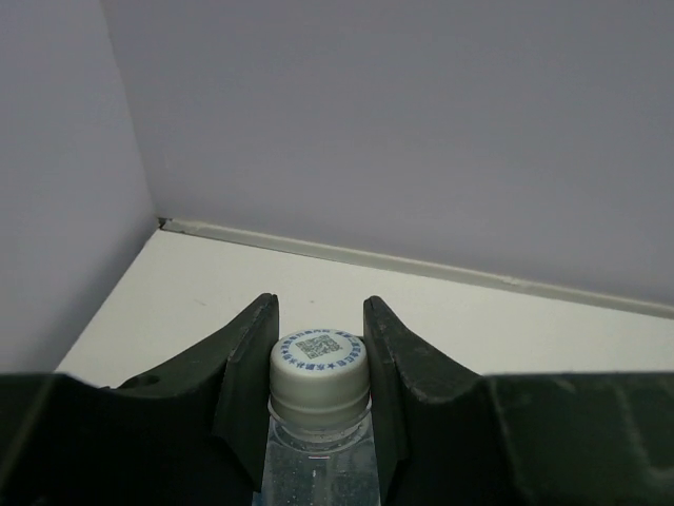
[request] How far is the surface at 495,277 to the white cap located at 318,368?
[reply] approx. 65.3 centimetres
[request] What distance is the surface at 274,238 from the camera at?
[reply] approx. 71.3 centimetres
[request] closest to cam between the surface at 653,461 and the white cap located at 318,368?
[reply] the surface at 653,461
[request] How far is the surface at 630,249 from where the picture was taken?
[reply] approx. 63.6 centimetres
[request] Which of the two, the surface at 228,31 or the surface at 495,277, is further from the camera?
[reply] the surface at 495,277
